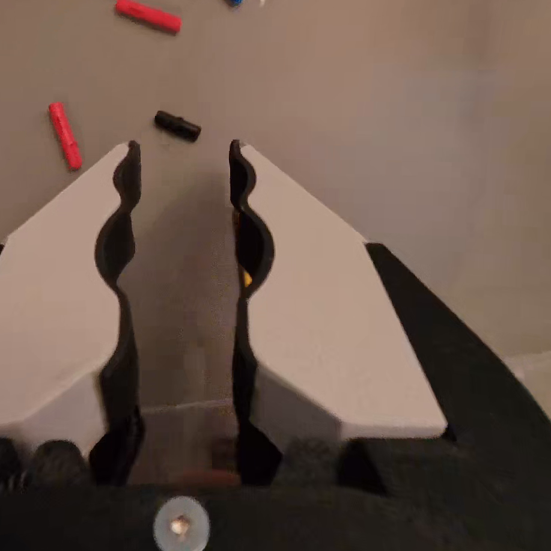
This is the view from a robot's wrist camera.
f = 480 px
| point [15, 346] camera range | 69 mm |
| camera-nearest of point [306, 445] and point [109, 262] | point [306, 445] |
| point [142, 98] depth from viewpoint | 157 mm |
